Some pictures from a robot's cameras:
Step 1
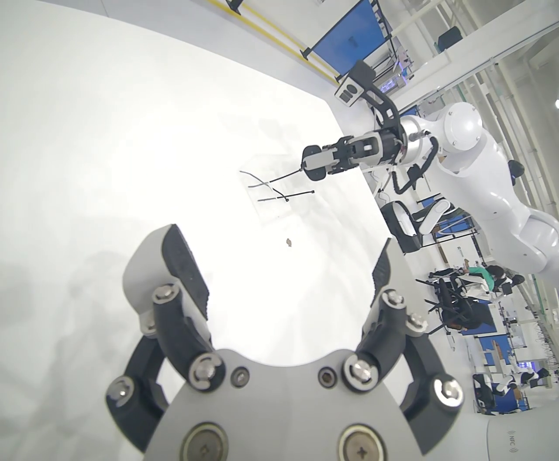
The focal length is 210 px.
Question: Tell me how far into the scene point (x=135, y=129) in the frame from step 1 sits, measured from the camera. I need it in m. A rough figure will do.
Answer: 0.21 metres

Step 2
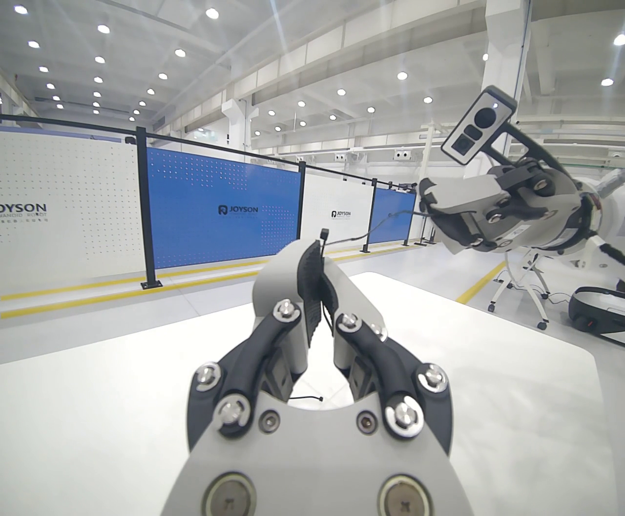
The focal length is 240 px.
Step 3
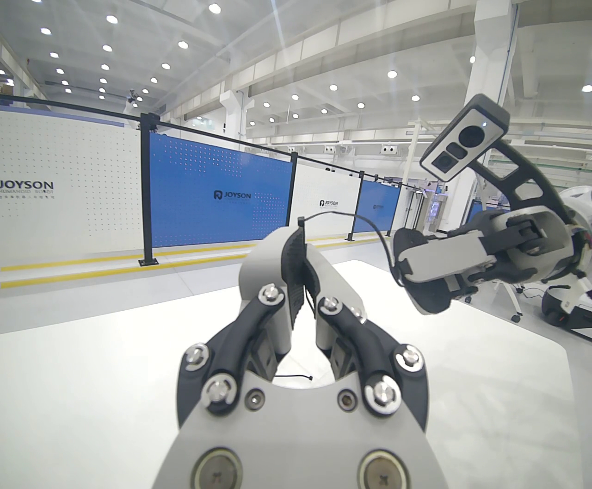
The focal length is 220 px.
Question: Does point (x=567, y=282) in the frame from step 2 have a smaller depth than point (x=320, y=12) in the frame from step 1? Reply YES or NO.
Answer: NO

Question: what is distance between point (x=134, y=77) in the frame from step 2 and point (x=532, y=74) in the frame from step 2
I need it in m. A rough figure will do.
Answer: 8.95 metres

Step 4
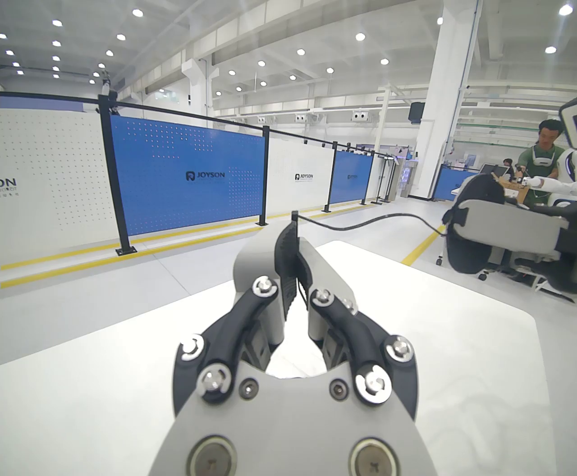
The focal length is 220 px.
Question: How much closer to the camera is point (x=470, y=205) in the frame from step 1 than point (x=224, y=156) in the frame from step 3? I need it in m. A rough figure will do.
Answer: 1.69 metres

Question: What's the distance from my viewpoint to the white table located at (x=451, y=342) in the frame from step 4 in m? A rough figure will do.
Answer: 0.39 metres

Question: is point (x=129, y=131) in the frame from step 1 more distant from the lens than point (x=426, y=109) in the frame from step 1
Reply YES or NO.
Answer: NO

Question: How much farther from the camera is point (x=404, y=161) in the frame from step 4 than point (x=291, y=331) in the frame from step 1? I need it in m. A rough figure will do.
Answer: 4.22 metres

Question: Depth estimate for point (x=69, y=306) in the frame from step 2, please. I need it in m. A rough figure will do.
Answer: 1.45 metres

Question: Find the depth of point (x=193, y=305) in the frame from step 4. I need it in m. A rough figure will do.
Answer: 0.43 metres

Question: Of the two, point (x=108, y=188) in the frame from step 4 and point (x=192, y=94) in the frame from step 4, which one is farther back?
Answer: Point (x=192, y=94) in the frame from step 4

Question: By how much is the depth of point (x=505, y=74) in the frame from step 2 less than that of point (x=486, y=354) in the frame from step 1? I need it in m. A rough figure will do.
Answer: 0.90 metres

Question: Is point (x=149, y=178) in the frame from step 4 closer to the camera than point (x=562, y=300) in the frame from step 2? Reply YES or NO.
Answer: YES

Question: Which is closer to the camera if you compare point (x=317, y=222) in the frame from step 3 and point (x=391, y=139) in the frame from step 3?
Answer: Point (x=317, y=222) in the frame from step 3

